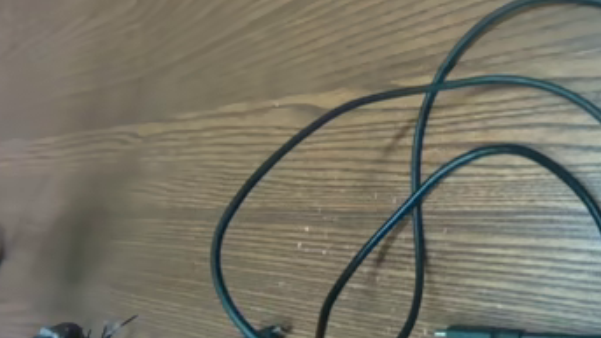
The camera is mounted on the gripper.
### Which lies at the greater depth: point (503, 91) or point (6, 109)?
Point (6, 109).

### How far into the scene is point (114, 151), counting from the camera? Roughly is fine.
Around 517 millimeters.

### Report the depth value at point (56, 139). Roughly is fine.
Around 600 millimeters.

### Find the depth of point (35, 149). Roughly is fine.
Around 630 millimeters.

### the camera and point (589, 242) more than 400 millimeters apart? (Y/N)
N.

